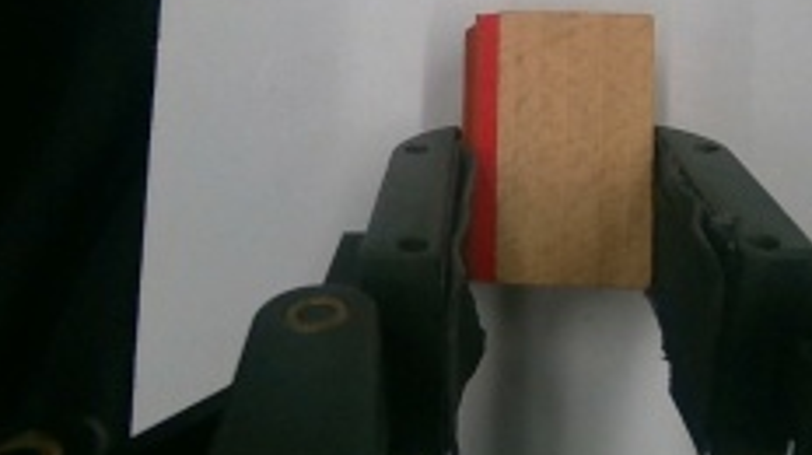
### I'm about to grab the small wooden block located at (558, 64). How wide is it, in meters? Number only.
0.020

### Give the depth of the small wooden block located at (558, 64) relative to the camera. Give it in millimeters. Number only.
83

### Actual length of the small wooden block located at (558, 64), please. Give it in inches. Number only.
1.2

